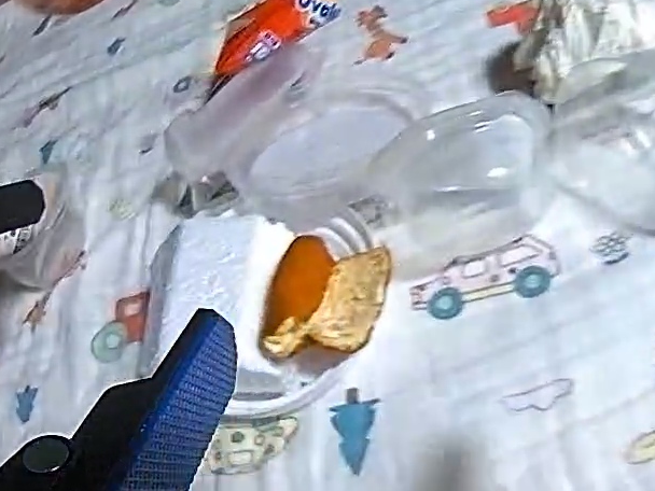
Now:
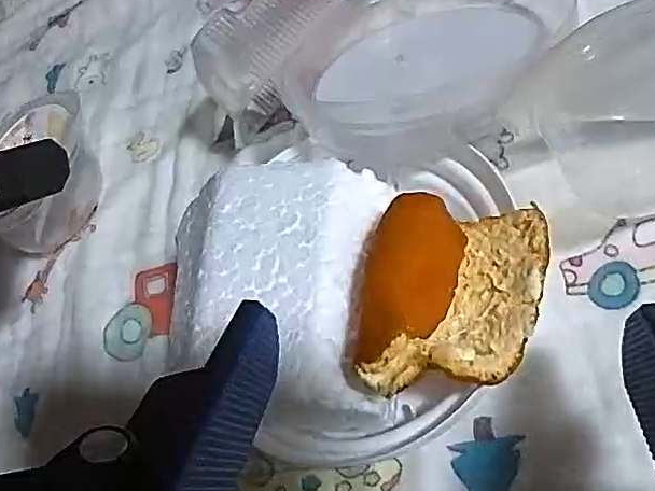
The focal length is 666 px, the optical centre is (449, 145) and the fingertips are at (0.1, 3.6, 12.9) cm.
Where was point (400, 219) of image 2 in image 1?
[296, 251]
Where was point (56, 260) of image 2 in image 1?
[52, 292]
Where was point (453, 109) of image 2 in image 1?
[338, 181]
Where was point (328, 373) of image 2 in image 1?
[248, 349]
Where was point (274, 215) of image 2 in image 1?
[218, 250]
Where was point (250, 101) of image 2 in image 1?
[204, 176]
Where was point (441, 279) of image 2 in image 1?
[318, 286]
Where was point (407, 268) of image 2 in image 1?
[298, 280]
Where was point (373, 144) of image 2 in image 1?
[287, 207]
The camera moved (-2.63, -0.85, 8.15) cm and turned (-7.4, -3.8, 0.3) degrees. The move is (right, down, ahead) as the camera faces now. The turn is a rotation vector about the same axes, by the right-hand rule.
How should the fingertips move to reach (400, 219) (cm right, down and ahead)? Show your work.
Match in image 1: (296, 251)
Lens distortion: too large to triangulate
Depth by eye ~ 14.0 cm
Right of the camera = (x - centre x) * depth / focal length = (400 - 449) * 14.0 / 666 = -1.0 cm
Down from the camera = (y - centre y) * depth / focal length = (219 - 145) * 14.0 / 666 = 1.6 cm
From the fingertips = (right, down, depth) - fingertips = (-1.0, 1.6, 14.0) - (0.1, 3.6, 12.9) = (-1.1, -2.0, 1.1) cm
Is that point where the fingertips would close? no
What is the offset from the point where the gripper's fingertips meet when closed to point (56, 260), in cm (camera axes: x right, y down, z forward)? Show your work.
Match in image 1: (52, 292)
Lens distortion: too large to triangulate
Depth by eye ~ 22.6 cm
Right of the camera ~ -15.5 cm
Down from the camera ~ 4.5 cm
From the fingertips = (right, down, depth) - fingertips = (-15.5, 4.5, 22.6) - (0.1, 3.6, 12.9) = (-15.6, 0.9, 9.7) cm
Is that point where the fingertips would close? no
